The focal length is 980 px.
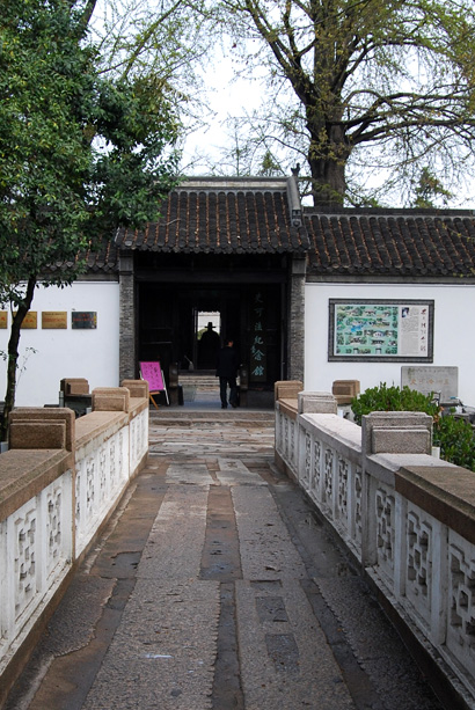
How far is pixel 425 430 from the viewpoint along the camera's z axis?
19.1 ft

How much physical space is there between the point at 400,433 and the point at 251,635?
1.57 m

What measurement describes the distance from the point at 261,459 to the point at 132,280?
731 centimetres

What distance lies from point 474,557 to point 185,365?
90.6 feet

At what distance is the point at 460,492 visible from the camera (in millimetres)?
4072

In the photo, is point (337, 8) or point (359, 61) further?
point (359, 61)

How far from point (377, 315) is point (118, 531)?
43.8 ft

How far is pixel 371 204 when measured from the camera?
87.0ft

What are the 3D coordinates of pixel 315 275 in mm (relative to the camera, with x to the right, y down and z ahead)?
(1611, -1634, 20390)

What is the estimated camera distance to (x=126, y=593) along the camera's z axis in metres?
6.01

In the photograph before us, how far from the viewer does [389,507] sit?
552 centimetres

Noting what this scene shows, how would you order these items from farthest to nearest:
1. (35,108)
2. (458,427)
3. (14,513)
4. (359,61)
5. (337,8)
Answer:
1. (359,61)
2. (337,8)
3. (35,108)
4. (458,427)
5. (14,513)

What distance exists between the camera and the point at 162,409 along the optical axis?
1960 centimetres

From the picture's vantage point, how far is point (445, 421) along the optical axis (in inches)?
338

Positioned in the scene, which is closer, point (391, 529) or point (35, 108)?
point (391, 529)

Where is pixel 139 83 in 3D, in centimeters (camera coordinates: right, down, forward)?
(-129, -355, 1308)

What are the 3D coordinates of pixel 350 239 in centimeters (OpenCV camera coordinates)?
(247, -252, 2174)

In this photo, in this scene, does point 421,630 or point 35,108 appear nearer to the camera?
point 421,630

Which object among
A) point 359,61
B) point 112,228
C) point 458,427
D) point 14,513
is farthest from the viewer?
point 359,61

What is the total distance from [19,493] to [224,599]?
6.72 ft

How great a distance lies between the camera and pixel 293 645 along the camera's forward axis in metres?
5.01

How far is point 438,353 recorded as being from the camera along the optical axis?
20921 millimetres

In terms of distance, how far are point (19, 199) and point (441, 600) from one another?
7.49m
